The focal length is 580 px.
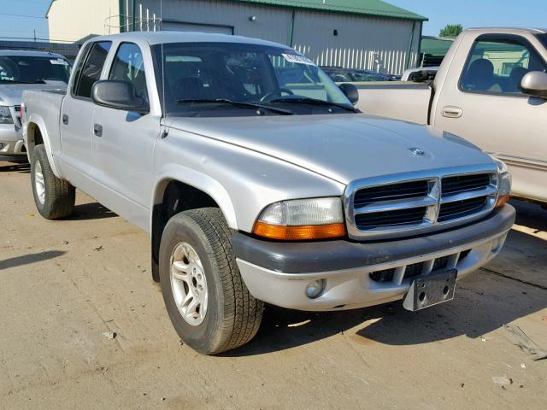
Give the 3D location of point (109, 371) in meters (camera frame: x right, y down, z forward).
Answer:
(-0.90, 0.91, 3.19)

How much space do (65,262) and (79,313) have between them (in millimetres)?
1085

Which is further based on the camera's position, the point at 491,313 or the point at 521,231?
the point at 521,231

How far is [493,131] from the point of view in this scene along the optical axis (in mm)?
5477

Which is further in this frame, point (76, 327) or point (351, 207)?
point (76, 327)

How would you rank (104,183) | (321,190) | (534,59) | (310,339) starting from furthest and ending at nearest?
1. (534,59)
2. (104,183)
3. (310,339)
4. (321,190)

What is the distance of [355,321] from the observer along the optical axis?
3854 millimetres

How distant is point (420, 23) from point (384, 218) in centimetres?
3212

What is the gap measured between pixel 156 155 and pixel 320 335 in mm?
1516

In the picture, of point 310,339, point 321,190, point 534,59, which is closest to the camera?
point 321,190

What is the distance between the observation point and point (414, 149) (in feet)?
10.6

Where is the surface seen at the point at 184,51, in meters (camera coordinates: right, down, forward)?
(-0.63, -1.08, 4.11)

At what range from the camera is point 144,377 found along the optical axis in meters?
3.12

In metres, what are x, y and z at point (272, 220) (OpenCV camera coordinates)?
(-0.01, 0.07, 2.75)

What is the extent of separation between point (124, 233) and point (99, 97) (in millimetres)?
2141

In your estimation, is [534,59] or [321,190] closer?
[321,190]

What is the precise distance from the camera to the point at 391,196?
2.94 metres

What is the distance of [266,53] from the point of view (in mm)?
4527

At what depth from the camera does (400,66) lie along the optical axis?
32.1m

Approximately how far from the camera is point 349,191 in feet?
9.04

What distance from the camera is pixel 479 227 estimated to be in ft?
10.9

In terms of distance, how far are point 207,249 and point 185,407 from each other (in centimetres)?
79

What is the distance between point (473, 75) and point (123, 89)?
12.1ft
